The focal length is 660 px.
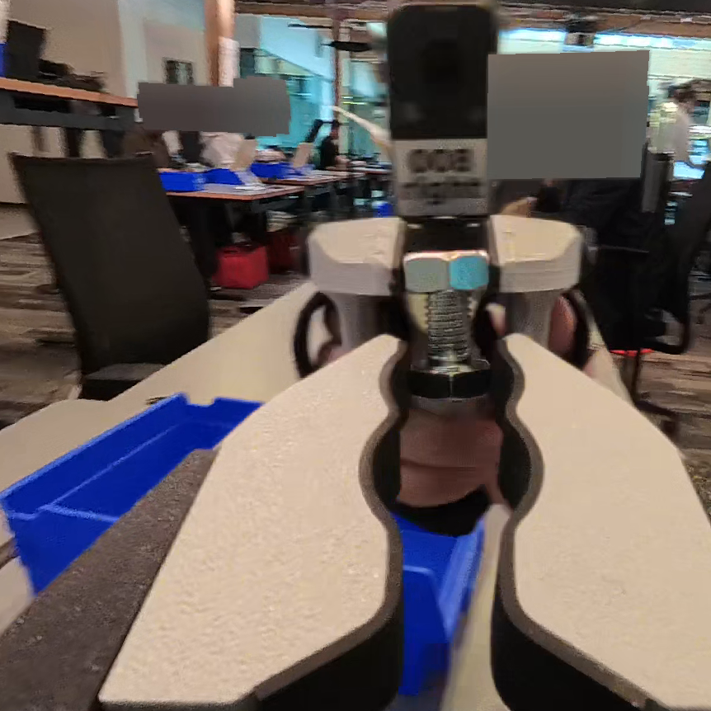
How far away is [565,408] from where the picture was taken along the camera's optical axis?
101 millimetres

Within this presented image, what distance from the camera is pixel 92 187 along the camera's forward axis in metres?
1.516

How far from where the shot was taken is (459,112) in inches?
9.96

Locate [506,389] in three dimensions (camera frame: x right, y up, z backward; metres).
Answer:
(0.029, -0.007, -0.118)

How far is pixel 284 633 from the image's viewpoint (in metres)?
0.070

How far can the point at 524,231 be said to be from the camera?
0.151m

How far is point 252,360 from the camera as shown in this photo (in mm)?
1172

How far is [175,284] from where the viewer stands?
1.693 meters

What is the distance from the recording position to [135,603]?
75 mm

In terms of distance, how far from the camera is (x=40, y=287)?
4.875 metres
